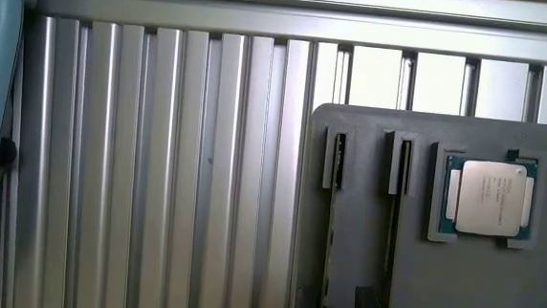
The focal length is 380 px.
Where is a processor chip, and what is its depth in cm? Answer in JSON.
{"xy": [492, 207], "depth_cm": 21.5}
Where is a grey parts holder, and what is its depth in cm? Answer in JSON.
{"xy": [472, 281], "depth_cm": 23.1}
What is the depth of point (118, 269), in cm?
23.9
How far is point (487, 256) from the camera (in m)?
0.23
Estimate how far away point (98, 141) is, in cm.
23.6
